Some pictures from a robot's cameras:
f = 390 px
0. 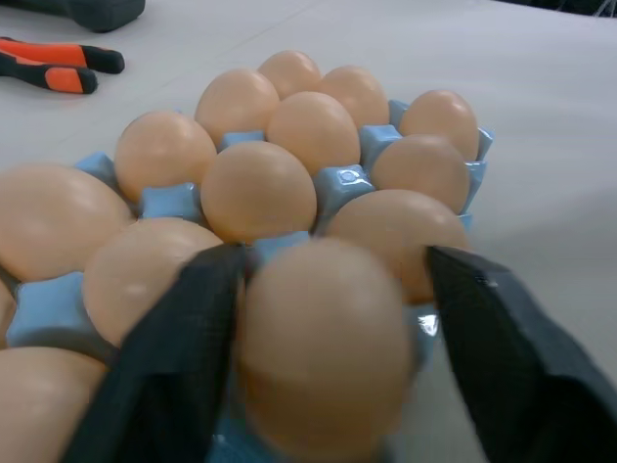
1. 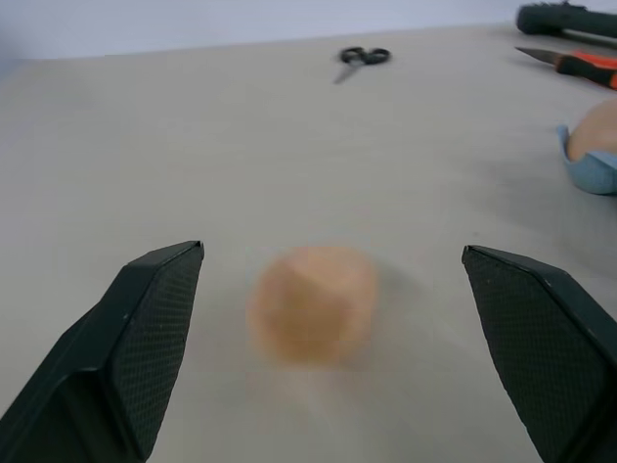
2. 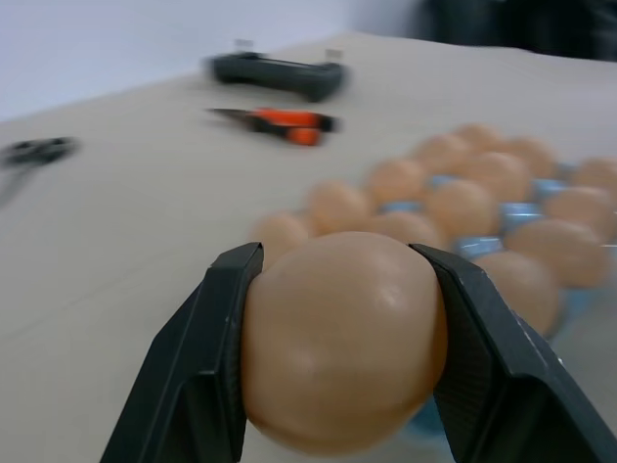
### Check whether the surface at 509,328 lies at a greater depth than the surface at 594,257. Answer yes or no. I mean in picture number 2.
no

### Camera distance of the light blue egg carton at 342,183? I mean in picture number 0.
14.5 cm

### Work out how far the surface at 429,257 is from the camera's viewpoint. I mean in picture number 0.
9.7 cm

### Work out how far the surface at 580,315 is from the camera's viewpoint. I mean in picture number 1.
6.4 cm

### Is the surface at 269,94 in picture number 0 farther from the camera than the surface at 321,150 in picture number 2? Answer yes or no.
no

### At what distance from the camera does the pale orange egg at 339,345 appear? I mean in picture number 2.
6.6 cm

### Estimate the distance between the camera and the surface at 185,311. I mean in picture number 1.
8.7 cm

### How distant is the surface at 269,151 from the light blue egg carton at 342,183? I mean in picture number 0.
3.0 cm

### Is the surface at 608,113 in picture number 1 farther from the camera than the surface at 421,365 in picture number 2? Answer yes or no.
yes

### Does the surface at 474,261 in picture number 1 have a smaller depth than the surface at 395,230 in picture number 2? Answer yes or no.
yes

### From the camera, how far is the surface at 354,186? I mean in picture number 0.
14.6 cm

